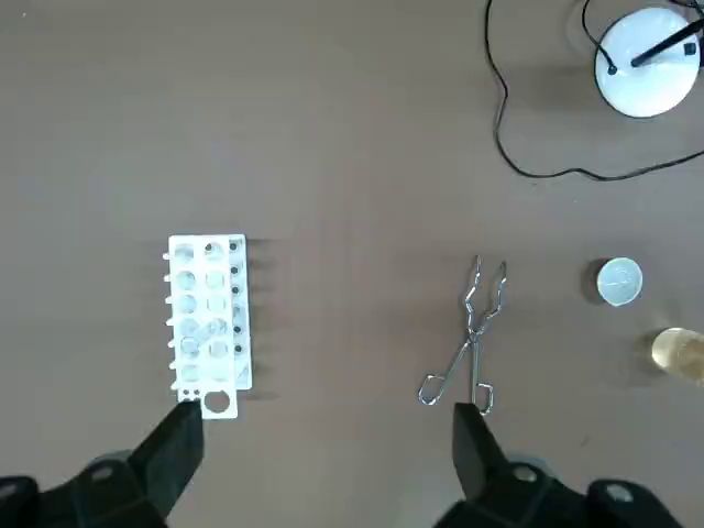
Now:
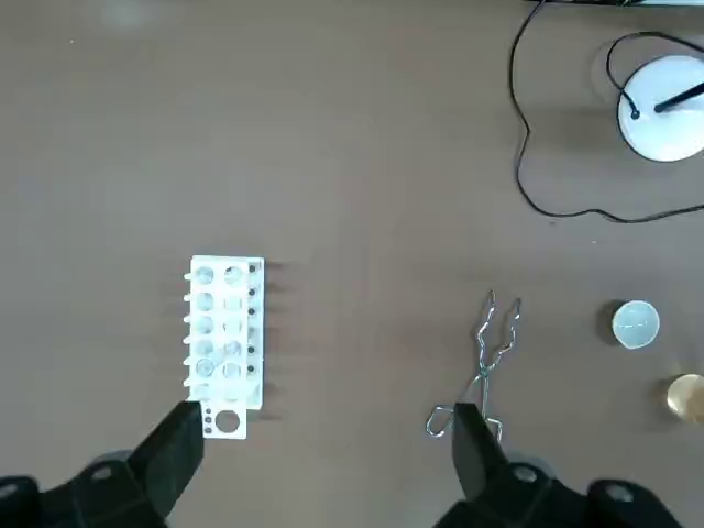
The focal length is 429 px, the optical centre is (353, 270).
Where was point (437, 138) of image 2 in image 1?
[414, 103]
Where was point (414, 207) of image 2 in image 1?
[395, 175]
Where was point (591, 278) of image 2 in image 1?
[574, 238]
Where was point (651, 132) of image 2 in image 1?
[628, 88]
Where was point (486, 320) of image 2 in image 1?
[473, 285]
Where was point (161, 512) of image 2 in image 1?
on the gripper
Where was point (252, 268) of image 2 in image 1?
[233, 246]
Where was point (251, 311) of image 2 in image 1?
[235, 290]
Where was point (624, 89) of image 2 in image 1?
[600, 44]
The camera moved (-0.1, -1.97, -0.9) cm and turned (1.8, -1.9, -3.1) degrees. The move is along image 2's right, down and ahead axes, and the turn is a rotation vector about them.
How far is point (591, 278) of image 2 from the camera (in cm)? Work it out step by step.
Same point in image 1: (574, 238)
Lens distortion: small
Corrected for the turn = (574, 238) rotated by (-1.8, 1.9, 3.1) degrees = (593, 264)
Parallax in y = 264 - 278 = -14 px
Pixels from centre = 264 - 270 = -6 px
Depth = (focal length × move down - pixels from centre × move ahead) / parallax = (429 × (-1.97) - (-6) × (-0.9)) / (-14) = (-845.13 - 5.4) / (-14) = -850.53 / (-14) = 60.8 cm
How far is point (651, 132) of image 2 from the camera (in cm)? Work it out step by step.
Same point in image 1: (628, 88)
Lens distortion: small
Corrected for the turn = (628, 88) rotated by (-1.8, 1.9, 3.1) degrees = (654, 115)
Parallax in y = 115 - 132 = -17 px
Pixels from centre = 115 - 270 = -155 px
Depth = (focal length × move down - pixels from centre × move ahead) / parallax = (429 × (-1.97) - (-155) × (-0.9)) / (-17) = (-845.13 - 139.5) / (-17) = -984.63 / (-17) = 57.9 cm
